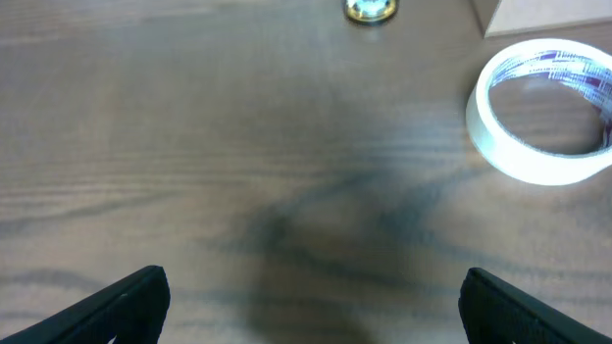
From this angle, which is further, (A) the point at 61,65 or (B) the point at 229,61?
(A) the point at 61,65

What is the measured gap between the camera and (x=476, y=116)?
0.635 ft

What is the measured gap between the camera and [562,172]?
17.4 cm

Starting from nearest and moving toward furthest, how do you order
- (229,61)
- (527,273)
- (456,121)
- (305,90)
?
1. (527,273)
2. (456,121)
3. (305,90)
4. (229,61)

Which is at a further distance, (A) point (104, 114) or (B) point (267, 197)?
(A) point (104, 114)

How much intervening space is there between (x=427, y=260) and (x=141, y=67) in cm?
27.9

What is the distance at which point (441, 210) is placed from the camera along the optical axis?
0.19 metres

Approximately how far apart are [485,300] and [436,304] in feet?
0.34

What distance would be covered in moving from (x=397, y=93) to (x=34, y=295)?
28.8cm

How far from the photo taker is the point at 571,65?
0.20 meters

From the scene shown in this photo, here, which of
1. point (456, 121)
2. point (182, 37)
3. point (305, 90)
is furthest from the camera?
point (182, 37)

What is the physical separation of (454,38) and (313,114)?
125mm

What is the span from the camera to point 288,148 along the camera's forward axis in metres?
0.23

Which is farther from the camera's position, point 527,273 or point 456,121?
point 456,121

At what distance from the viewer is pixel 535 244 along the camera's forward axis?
0.18 m

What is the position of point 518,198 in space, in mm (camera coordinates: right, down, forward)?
(129, 16, 189)

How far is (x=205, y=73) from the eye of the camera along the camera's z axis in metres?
0.27

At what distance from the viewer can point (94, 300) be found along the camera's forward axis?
0.07 m

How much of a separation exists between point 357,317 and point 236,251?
84mm

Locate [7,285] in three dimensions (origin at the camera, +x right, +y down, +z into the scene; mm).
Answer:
(-207, 79, 223)

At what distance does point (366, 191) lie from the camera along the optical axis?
20.6cm

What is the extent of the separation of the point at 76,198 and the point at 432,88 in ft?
0.91

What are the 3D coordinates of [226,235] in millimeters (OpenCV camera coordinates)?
(-53, 42, 211)
